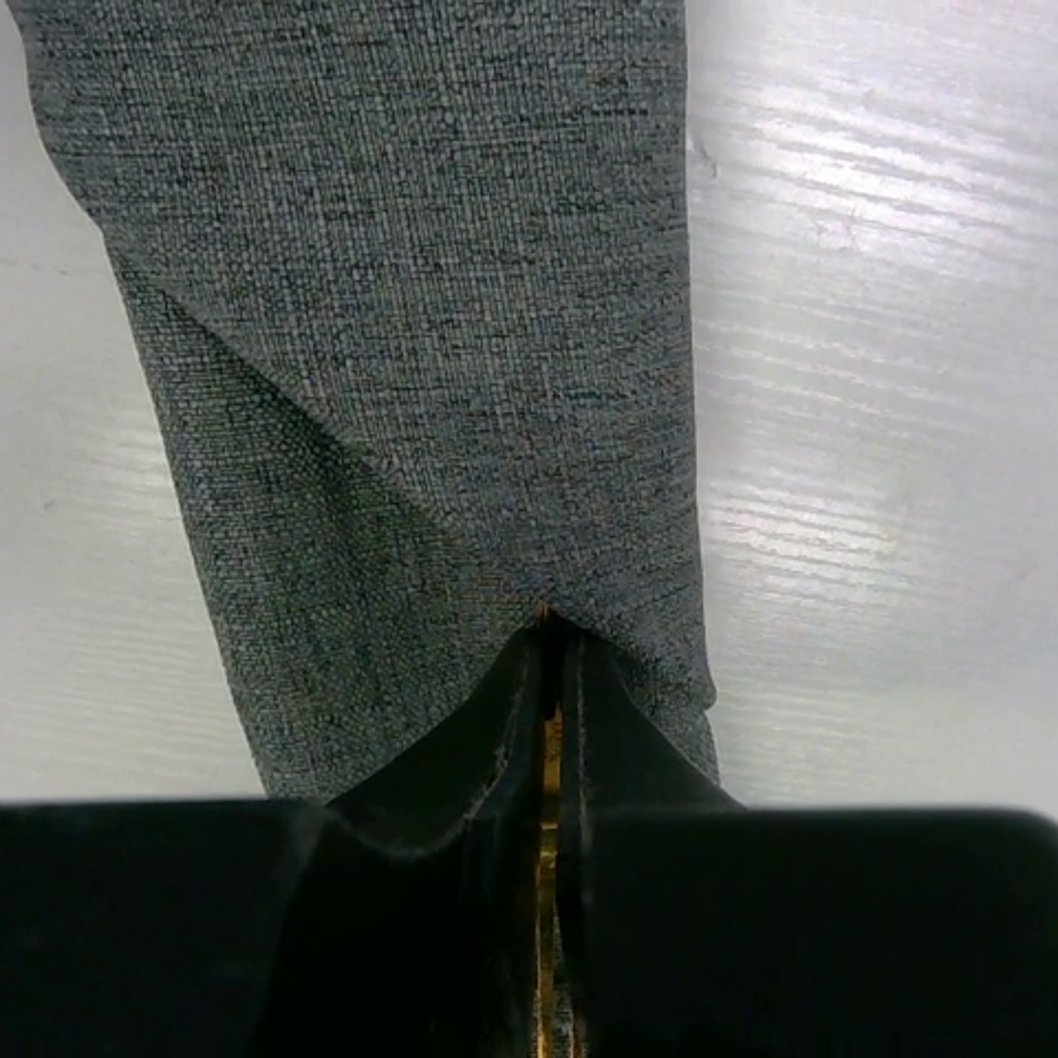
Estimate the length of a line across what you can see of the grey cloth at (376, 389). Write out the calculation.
Physical size: about 9.2 cm
Edge pixels: (156, 399), (691, 377)
Size in pixels = sqrt((691 - 156)^2 + (399 - 377)^2) = 535 px
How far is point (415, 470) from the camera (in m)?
0.148
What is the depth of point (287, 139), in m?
0.133
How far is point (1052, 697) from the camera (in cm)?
17.5
